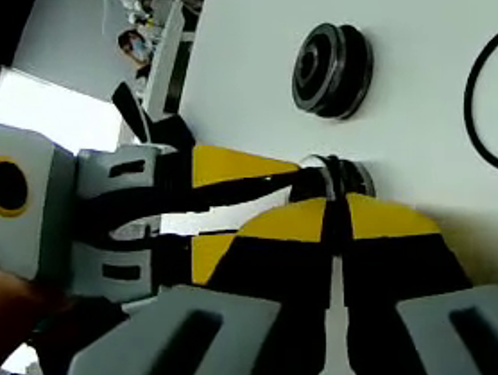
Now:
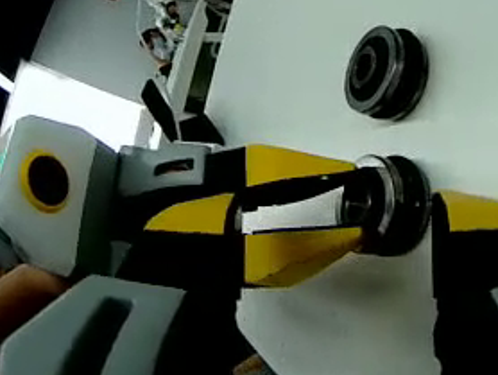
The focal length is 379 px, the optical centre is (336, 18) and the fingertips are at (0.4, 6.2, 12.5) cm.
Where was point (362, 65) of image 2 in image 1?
[306, 63]
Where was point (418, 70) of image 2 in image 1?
[361, 67]
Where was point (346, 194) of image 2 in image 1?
[292, 195]
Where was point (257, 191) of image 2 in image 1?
[204, 192]
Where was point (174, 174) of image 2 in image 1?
[127, 176]
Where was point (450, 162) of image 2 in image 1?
[392, 162]
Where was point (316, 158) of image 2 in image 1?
[260, 159]
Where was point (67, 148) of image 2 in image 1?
[25, 152]
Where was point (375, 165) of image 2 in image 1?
[318, 166]
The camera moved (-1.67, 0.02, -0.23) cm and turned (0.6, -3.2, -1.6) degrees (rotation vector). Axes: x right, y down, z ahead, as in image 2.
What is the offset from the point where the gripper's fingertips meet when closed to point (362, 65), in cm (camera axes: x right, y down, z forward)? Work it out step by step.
In image 1: (306, 63)
Lens distortion: small
With the camera's turn undone = (306, 63) rotated by (-0.6, 3.2, 1.6) degrees = (326, 66)
Parallax in x = 326 − 362 = -36 px
Pixels from centre = 326 − 336 = -10 px
Depth = (focal length × move right − pixels from centre × move ahead) ÷ parallax = (379 × (-1.67) − (-10) × (-0.23)) ÷ (-36) = (-632.93 − 2.3) ÷ (-36) = -635.23 ÷ (-36) = 17.6 cm
Right of the camera = (x − centre x) × depth ÷ focal length = (362 − 336) × 17.6 ÷ 379 = 1.2 cm
Down from the camera = (y − centre y) × depth ÷ focal length = (65 − 18) × 17.6 ÷ 379 = 2.2 cm
Offset = (right, down, depth) − fingertips = (1.2, 2.2, 17.6) − (0.4, 6.2, 12.5) = (0.8, -4.0, 5.1) cm
Between the fingers? no
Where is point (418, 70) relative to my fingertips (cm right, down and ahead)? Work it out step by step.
In image 1: (361, 67)
Lens distortion: small
With the camera's turn undone = (361, 67) rotated by (-0.6, 3.2, 1.6) degrees = (381, 72)
Parallax in x = 381 − 418 = -37 px
Pixels from centre = 381 − 336 = 45 px
Depth = (focal length × move right − pixels from centre × move ahead) ÷ parallax = (379 × (-1.67) − 45 × (-0.23)) ÷ (-37) = (-632.93 − (-10.35)) ÷ (-37) = -622.58 ÷ (-37) = 16.8 cm
Right of the camera = (x − centre x) × depth ÷ focal length = (418 − 336) × 16.8 ÷ 379 = 3.6 cm
Down from the camera = (y − centre y) × depth ÷ focal length = (70 − 18) × 16.8 ÷ 379 = 2.3 cm
Offset = (right, down, depth) − fingertips = (3.6, 2.3, 16.8) − (0.4, 6.2, 12.5) = (3.2, -3.9, 4.3) cm
Between the fingers? no
